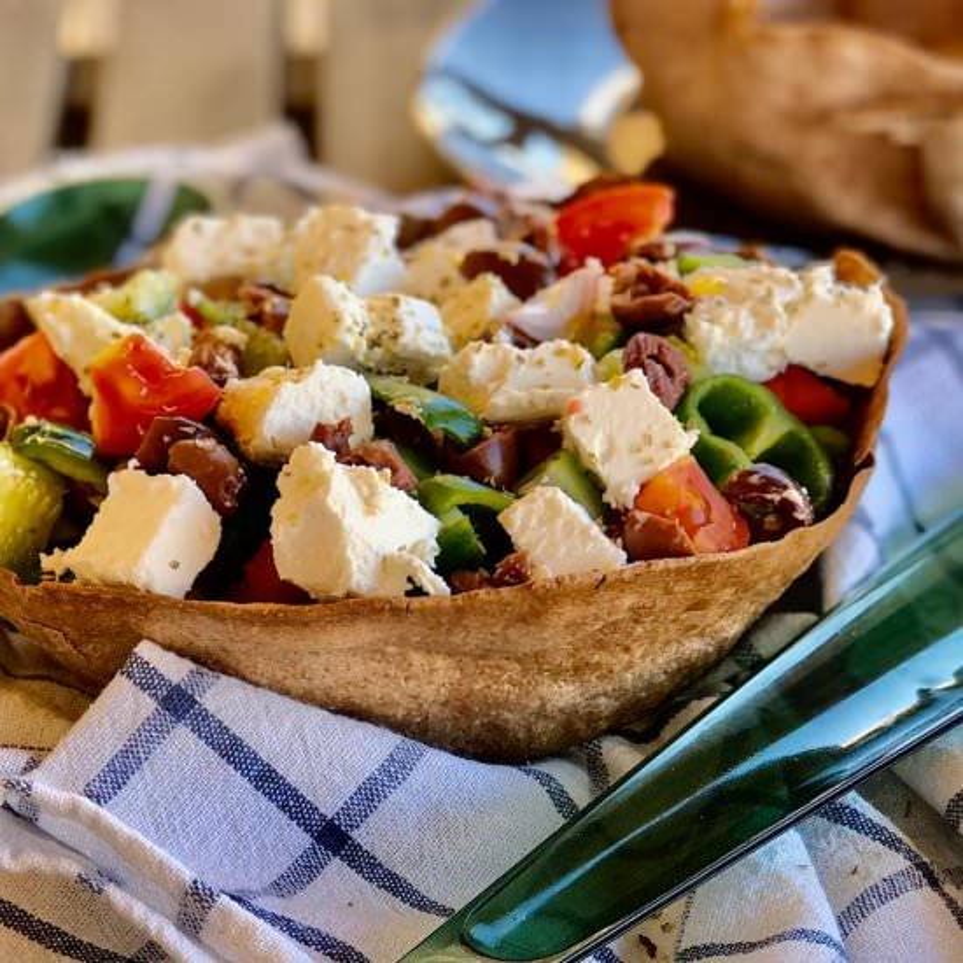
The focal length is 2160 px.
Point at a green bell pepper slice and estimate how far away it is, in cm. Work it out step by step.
Location: (753, 435)
Opposite edges: (685, 396), (832, 482)
Span in the image = sqrt((832 - 685)^2 + (482 - 396)^2) = 170 px
True span: about 3.5 cm
Distance from the camera = focal length * true span / span in the image = 2160 * 3.5 / 170 = 44.5 cm
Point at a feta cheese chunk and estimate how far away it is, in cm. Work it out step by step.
Location: (146, 536)
Opposite edges: (44, 568), (216, 512)
Span in the image = sqrt((216 - 44)^2 + (568 - 512)^2) = 181 px
True span: about 3.4 cm
Distance from the camera = focal length * true span / span in the image = 2160 * 3.4 / 181 = 40.6 cm
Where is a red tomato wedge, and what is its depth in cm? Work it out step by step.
Location: (142, 393)
Opposite edges: (91, 412), (203, 372)
Span in the image = sqrt((203 - 91)^2 + (412 - 372)^2) = 119 px
True span: about 2.4 cm
Distance from the camera = focal length * true span / span in the image = 2160 * 2.4 / 119 = 43.6 cm
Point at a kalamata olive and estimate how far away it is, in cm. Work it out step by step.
Location: (512, 268)
Opposite edges: (463, 260), (554, 275)
Span in the image = sqrt((554 - 463)^2 + (275 - 260)^2) = 92 px
True span: about 2.0 cm
Distance from the camera = focal length * true span / span in the image = 2160 * 2.0 / 92 = 47.0 cm
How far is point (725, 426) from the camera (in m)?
0.446
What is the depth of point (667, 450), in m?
0.414
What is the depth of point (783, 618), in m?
0.457
